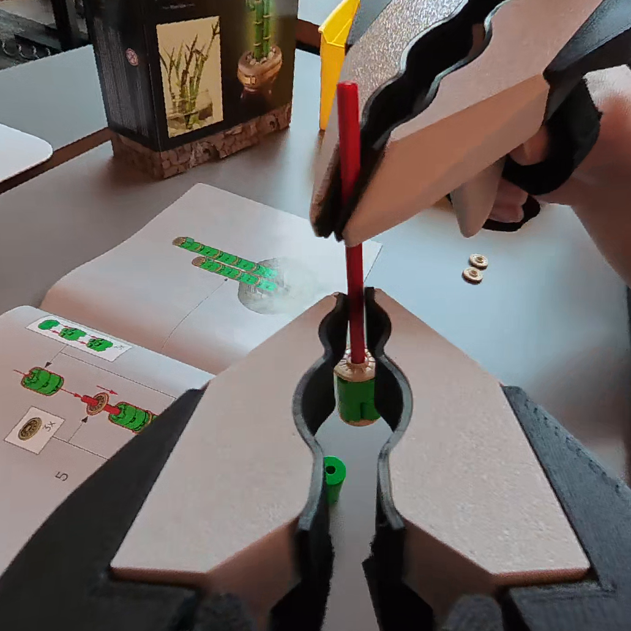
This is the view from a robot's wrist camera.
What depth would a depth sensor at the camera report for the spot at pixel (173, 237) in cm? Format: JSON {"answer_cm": 39.9}
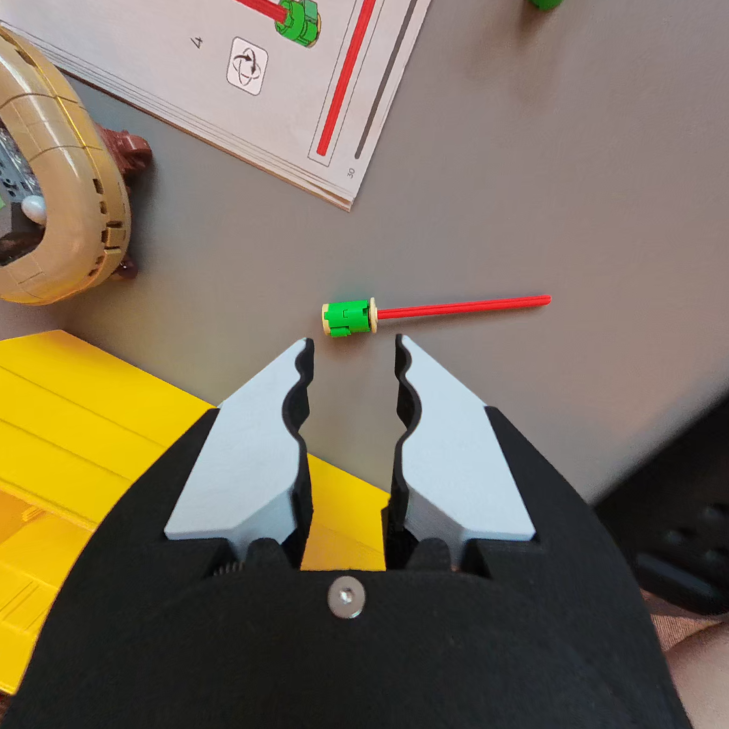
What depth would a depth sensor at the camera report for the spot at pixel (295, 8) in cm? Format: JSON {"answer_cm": 13.0}
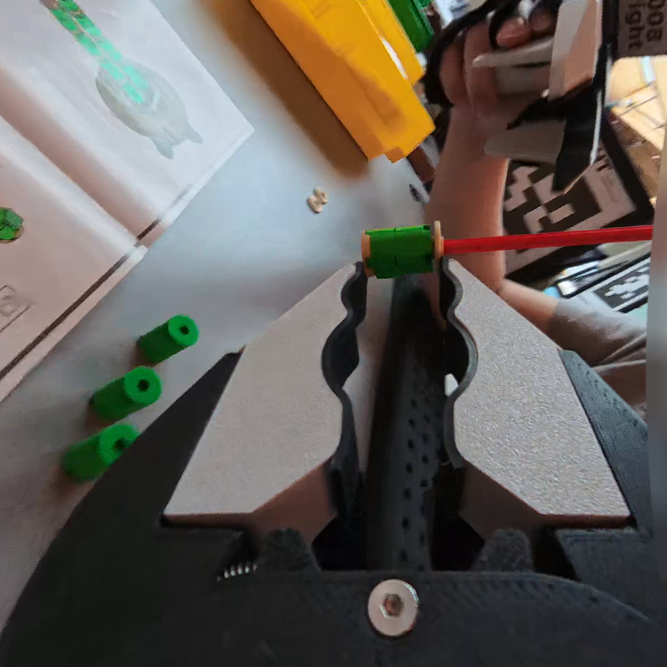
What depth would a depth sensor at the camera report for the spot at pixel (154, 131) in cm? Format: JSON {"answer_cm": 28.8}
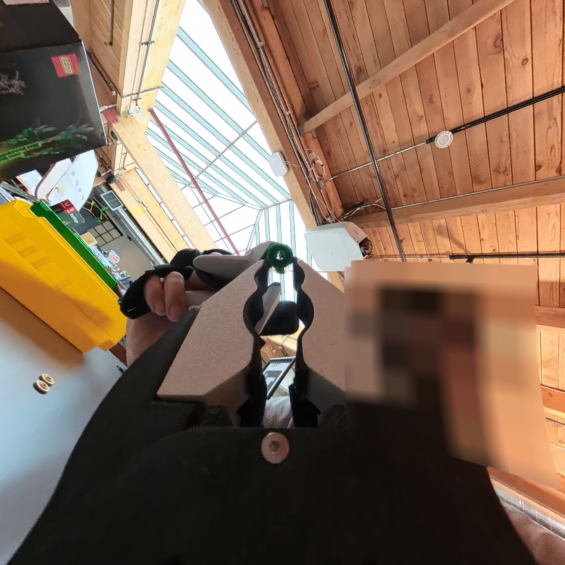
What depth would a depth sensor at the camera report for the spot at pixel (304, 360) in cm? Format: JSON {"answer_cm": 7.3}
